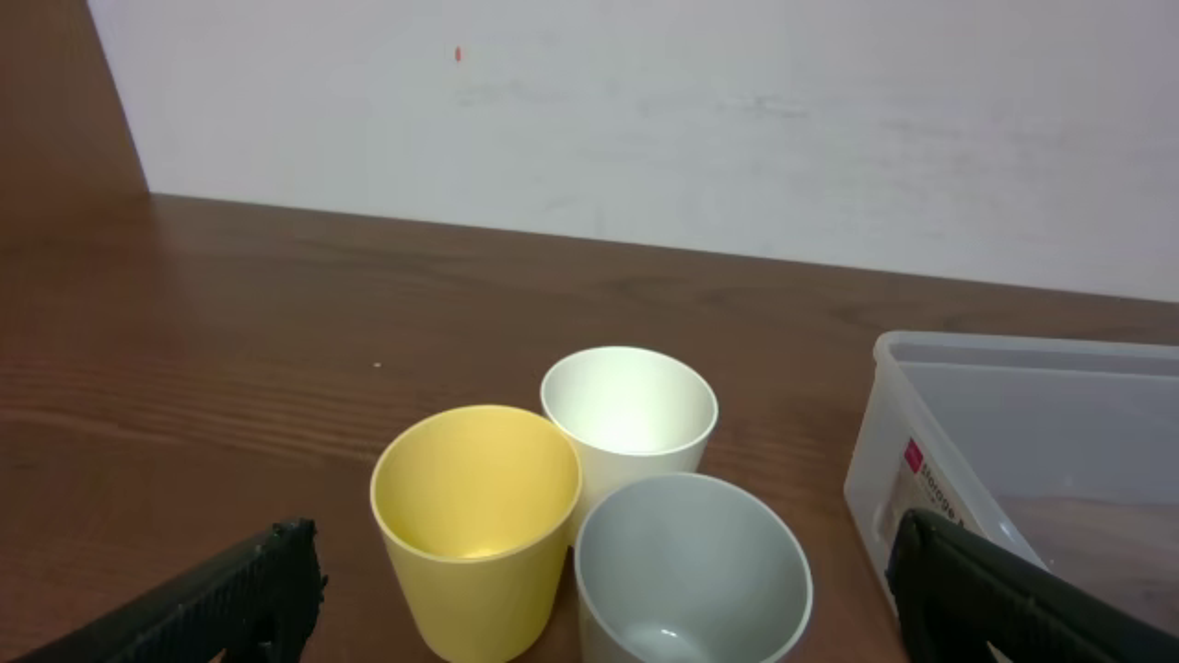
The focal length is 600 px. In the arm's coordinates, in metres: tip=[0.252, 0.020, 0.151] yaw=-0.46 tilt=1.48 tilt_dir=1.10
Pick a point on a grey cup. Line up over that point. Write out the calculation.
Grey cup: at (689, 562)
Where the gripper would land: below the picture
Gap right in the picture: about 0.050 m
Gap up in the picture: about 0.092 m
Picture right, in the arm's axes = (cos(yaw), sin(yaw)) = (cos(-0.46), sin(-0.46)) = (0.896, -0.444)
Picture up, in the arm's axes = (-sin(yaw), cos(yaw)) = (0.444, 0.896)
Move = gap right * picture right + gap up * picture up = 0.050 * (0.896, -0.444) + 0.092 * (0.444, 0.896) = (0.086, 0.060) m
New position = tip + move = (0.252, 0.020) + (0.086, 0.060) = (0.338, 0.080) m
Distance to move = sqrt(0.086^2 + 0.060^2) = 0.105 m
Lined up before moving (within 0.02 m)? 0.105 >= 0.02, so no
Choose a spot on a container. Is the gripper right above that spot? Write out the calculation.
Container: at (1021, 426)
Where the gripper would land: below the picture
Gap right in the picture: about 0.230 m
Gap up in the picture: about 0.172 m
Picture right, in the arm's axes = (cos(yaw), sin(yaw)) = (cos(-0.46), sin(-0.46)) = (0.896, -0.444)
Picture up, in the arm's axes = (-sin(yaw), cos(yaw)) = (0.444, 0.896)
Move = gap right * picture right + gap up * picture up = 0.230 * (0.896, -0.444) + 0.172 * (0.444, 0.896) = (0.282, 0.052) m
New position = tip + move = (0.252, 0.020) + (0.282, 0.052) = (0.534, 0.072) m
Distance to move = sqrt(0.282^2 + 0.052^2) = 0.287 m
Lined up (within 0.02 m)? 0.287 >= 0.02, so no
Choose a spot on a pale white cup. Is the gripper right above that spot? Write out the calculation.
Pale white cup: at (629, 402)
Where the gripper would land: below the picture
Gap right in the picture: about 0.027 m
Gap up in the picture: about 0.177 m
Picture right, in the arm's axes = (cos(yaw), sin(yaw)) = (cos(-0.46), sin(-0.46)) = (0.896, -0.444)
Picture up, in the arm's axes = (-sin(yaw), cos(yaw)) = (0.444, 0.896)
Move = gap right * picture right + gap up * picture up = 0.027 * (0.896, -0.444) + 0.177 * (0.444, 0.896) = (0.103, 0.147) m
New position = tip + move = (0.252, 0.020) + (0.103, 0.147) = (0.355, 0.167) m
Distance to move = sqrt(0.103^2 + 0.147^2) = 0.179 m
Lined up (within 0.02 m)? 0.179 >= 0.02, so no
